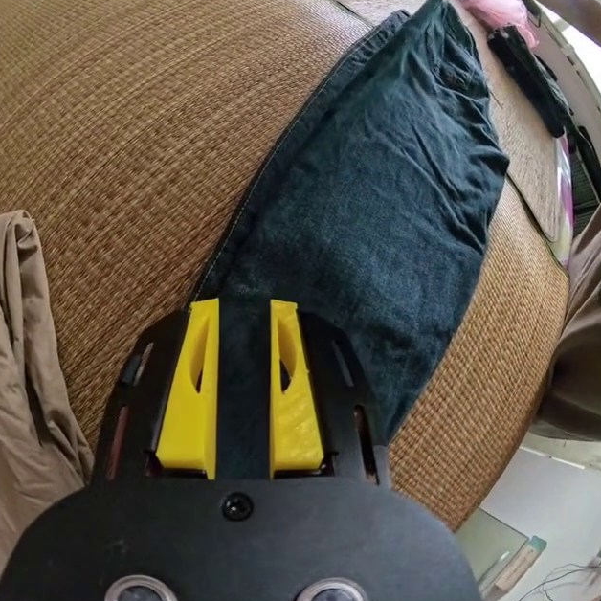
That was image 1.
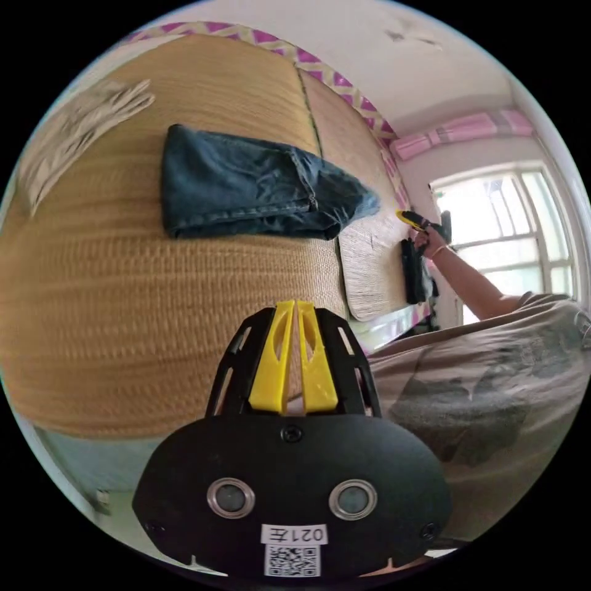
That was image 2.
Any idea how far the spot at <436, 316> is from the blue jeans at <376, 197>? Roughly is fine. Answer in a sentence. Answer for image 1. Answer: My estimate is 172 mm.
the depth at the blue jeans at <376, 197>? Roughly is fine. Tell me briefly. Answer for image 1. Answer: 329 mm, roughly.
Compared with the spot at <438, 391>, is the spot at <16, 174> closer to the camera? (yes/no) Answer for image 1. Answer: yes
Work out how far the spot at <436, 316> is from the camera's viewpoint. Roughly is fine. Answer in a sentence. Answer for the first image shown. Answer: It's roughly 344 mm from the lens.
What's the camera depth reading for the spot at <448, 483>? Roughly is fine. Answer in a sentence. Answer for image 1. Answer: That's 384 mm.
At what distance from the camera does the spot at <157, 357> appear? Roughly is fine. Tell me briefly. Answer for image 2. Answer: Approximately 249 mm.
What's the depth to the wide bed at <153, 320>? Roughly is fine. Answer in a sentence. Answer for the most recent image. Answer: That's 254 mm.
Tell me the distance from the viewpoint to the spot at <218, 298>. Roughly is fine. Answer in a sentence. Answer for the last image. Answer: I'd say 338 mm.
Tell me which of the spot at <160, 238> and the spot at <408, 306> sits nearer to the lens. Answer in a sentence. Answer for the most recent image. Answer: The spot at <160, 238> is closest.
